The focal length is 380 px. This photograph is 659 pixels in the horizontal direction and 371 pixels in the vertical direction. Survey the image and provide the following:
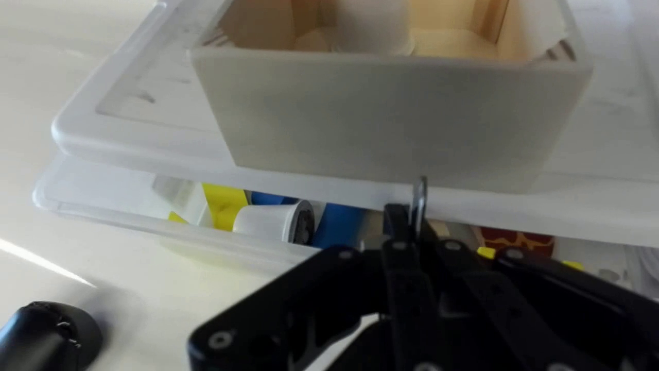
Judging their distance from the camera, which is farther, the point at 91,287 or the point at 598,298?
the point at 91,287

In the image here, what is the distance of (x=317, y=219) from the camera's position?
274 mm

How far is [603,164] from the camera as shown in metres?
0.177

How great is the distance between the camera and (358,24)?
225 mm

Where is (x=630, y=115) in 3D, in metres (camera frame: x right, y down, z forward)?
(0.151, -0.036, 0.191)

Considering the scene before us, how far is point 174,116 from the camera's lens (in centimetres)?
20.8

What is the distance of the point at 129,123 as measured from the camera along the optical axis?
0.206 m

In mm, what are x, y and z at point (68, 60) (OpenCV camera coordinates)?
(-319, -154, 457)

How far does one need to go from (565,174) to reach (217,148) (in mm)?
167

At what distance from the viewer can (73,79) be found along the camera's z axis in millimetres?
434

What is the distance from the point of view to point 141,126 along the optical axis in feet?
0.670

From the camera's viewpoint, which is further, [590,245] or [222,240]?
[590,245]

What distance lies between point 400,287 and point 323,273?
2.4 centimetres

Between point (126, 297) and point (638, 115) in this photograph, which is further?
point (126, 297)

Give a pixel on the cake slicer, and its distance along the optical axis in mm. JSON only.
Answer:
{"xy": [419, 199], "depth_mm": 154}

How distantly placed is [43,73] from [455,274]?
0.529 metres

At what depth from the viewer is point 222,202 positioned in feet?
0.957

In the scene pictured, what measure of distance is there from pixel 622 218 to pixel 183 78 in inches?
9.22

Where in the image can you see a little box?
[391, 118]
